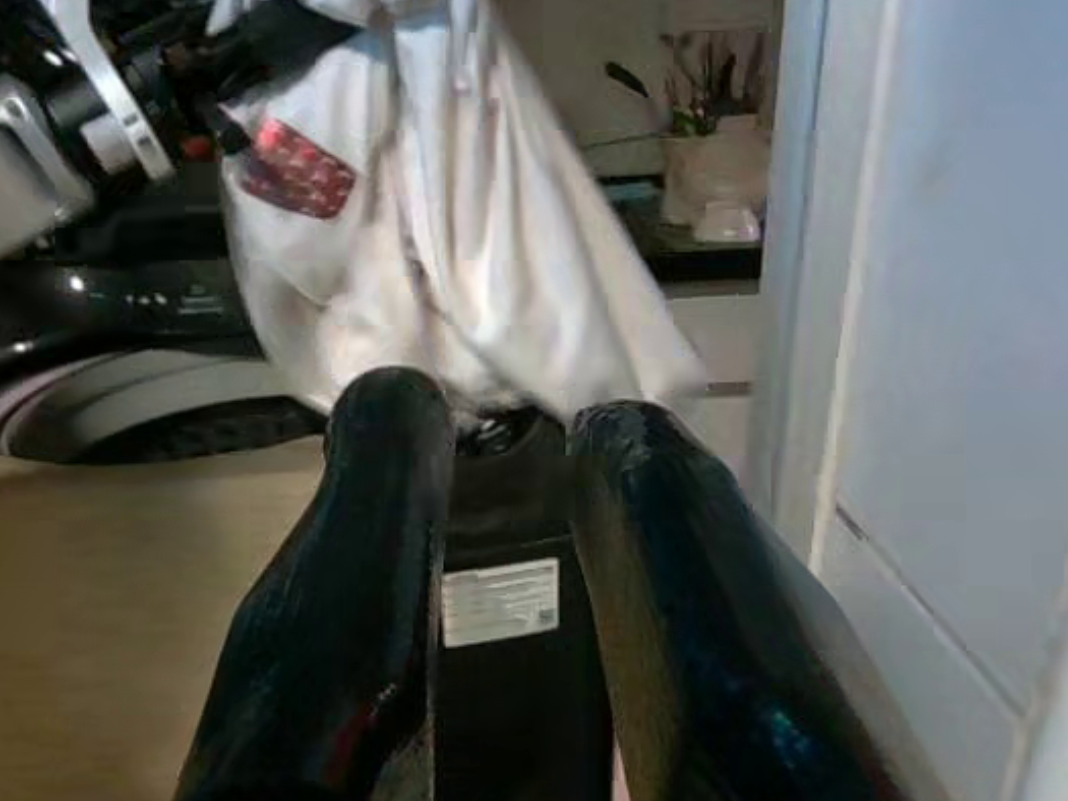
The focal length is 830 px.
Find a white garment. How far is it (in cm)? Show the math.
Position in the image: (403, 216)
Edges: (241, 292), (557, 116)
Apparent size = √((557 - 241)² + (292 - 116)²) = 362 px
Actual size ≈ 16.9 cm
Depth = focal length · actual size / apparent size = 830 · 16.9 / 362 = 38.7 cm
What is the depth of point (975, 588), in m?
0.247
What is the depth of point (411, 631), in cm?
6.2
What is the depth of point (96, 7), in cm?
32.3
